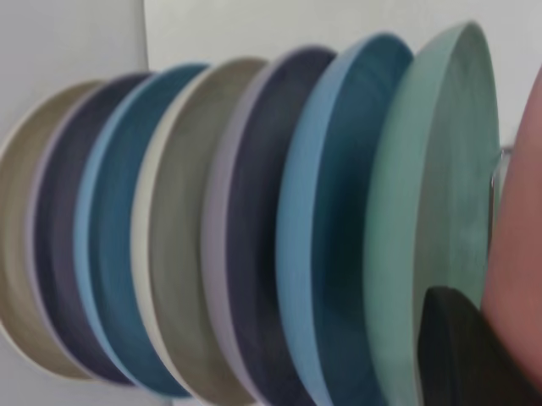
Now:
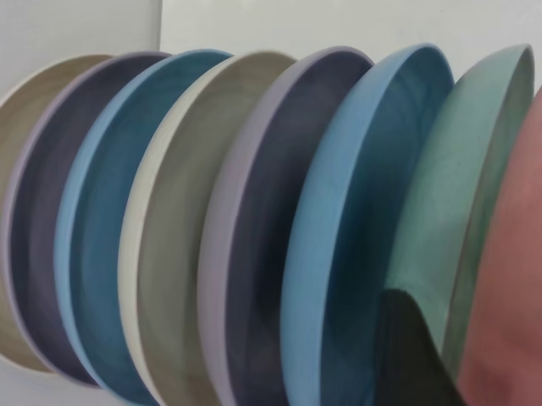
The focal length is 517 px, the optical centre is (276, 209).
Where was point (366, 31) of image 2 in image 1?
[344, 20]
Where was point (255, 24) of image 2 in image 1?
[239, 25]
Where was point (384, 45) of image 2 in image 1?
[362, 31]
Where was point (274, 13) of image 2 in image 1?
[256, 13]
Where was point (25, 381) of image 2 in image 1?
[73, 382]
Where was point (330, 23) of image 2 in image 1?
[310, 15]
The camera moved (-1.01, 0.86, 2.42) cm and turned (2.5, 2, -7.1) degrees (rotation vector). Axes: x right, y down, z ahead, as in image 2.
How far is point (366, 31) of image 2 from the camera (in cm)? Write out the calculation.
In image 1: (344, 20)
Lens distortion: small
With the camera's turn undone = (344, 20) rotated by (-2.5, -2, 7.1) degrees = (346, 54)
Parallax in y = 54 − 31 = 23 px
Pixels from centre = 54 − 209 = -155 px
Depth = (focal length × move down − pixels from centre × move ahead) ÷ parallax = (517 × 0.86 − (-155) × 2.42) ÷ 23 = (444.62 − (-375.1)) ÷ 23 = 819.72 ÷ 23 = 35.6 cm
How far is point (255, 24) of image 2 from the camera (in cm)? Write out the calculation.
In image 1: (239, 25)
Lens distortion: small
With the camera's turn undone = (239, 25) rotated by (-2.5, -2, 7.1) degrees = (243, 45)
Parallax in y = 45 − 24 = 21 px
Pixels from centre = 45 − 209 = -164 px
Depth = (focal length × move down − pixels from centre × move ahead) ÷ parallax = (517 × 0.86 − (-164) × 2.42) ÷ 21 = (444.62 − (-396.88)) ÷ 21 = 841.5 ÷ 21 = 40.1 cm
